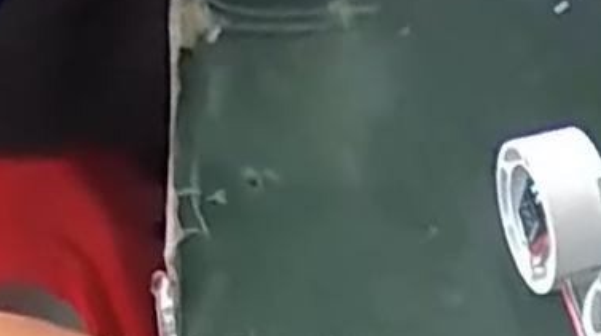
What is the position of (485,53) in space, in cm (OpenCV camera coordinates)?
(8.5, -5.3, 51.7)

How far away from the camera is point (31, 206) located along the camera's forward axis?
0.884 m

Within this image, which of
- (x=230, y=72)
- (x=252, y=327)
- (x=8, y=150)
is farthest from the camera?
(x=8, y=150)

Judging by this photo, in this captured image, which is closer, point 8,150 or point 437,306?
point 437,306

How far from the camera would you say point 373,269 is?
410mm

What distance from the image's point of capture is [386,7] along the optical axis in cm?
53.6

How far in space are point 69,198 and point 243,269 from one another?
47.6 cm

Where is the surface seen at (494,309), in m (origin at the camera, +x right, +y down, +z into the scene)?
(0.069, 0.050, 0.398)

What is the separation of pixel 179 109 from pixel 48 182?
391 mm

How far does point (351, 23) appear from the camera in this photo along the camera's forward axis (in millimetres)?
529

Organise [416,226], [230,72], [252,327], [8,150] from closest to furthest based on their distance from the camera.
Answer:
[252,327]
[416,226]
[230,72]
[8,150]

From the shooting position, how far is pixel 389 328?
1.283 ft

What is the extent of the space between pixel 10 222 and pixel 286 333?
0.559m

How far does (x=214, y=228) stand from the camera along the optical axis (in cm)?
43.2

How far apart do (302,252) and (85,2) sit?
0.287 meters

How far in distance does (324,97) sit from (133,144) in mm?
307

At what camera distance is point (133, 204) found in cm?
85.8

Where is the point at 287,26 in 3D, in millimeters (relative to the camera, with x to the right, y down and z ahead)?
(-6, -65, 523)

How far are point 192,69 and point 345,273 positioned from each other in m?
0.132

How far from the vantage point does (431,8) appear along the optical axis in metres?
0.541

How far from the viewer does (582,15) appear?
20.72 inches

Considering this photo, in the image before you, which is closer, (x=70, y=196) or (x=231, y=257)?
(x=231, y=257)

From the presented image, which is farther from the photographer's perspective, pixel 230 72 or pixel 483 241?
pixel 230 72
